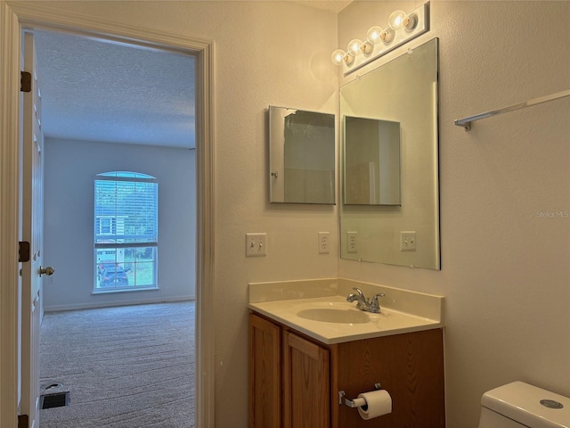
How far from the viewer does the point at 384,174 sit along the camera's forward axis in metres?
2.05

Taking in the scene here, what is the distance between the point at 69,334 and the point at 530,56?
467cm

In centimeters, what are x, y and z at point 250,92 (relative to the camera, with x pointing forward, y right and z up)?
(208, -17, 60)

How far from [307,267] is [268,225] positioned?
319 mm

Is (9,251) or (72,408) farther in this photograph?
(72,408)

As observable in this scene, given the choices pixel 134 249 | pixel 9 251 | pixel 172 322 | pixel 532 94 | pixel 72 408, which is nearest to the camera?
pixel 532 94

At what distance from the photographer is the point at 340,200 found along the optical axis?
2.28m

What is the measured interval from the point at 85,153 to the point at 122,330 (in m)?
2.58

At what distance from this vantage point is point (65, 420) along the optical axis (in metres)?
2.49

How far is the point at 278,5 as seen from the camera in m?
2.16

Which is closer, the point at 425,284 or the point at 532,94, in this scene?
the point at 532,94

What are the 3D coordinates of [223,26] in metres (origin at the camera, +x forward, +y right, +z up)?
(2.03, -0.29, 0.90)

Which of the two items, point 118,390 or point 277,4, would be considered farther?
point 118,390

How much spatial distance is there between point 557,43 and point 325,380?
1.30 m

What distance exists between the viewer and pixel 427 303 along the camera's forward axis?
67.9 inches

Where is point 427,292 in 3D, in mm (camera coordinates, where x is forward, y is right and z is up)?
(1760, 593, -329)

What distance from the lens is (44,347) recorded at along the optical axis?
3.97m

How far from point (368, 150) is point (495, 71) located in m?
0.76

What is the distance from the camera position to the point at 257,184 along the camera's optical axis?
82.4 inches

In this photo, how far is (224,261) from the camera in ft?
6.57

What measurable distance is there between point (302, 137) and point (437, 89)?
2.35 ft

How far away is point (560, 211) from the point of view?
1.27 meters

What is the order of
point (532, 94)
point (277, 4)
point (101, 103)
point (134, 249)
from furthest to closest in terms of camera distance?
point (134, 249) > point (101, 103) > point (277, 4) > point (532, 94)
